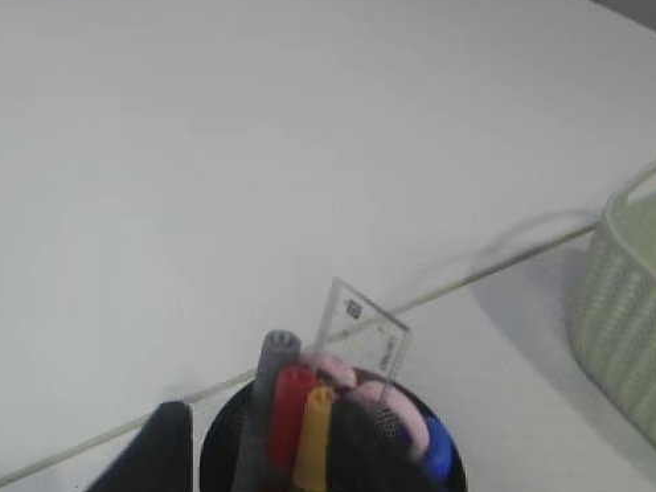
The lateral move that lines the hand up with the pale green woven basket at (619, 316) is 6.6 inches right.
The remaining forward travel before the fingers are even with the pale green woven basket is 6.9 inches.
